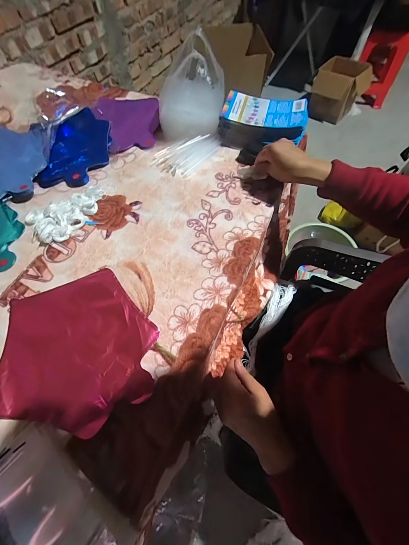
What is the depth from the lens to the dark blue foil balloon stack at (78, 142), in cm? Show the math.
Edges: (82, 108), (82, 186)
True size parallel to the image plane ≈ 19.1 cm
Size in pixels = 186 - 108 = 78 px
Focal length ≈ 230 px
Distance = focal length · true size / size in pixels = 230 · 19.1 / 78 = 56.3 cm
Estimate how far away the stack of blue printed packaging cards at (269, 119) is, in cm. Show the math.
Edges: (219, 117), (306, 127)
True size parallel to the image plane ≈ 20.8 cm
Size in pixels = √((306 - 219)² + (127 - 117)²) = 88 px
Distance = focal length · true size / size in pixels = 230 · 20.8 / 88 = 54.4 cm
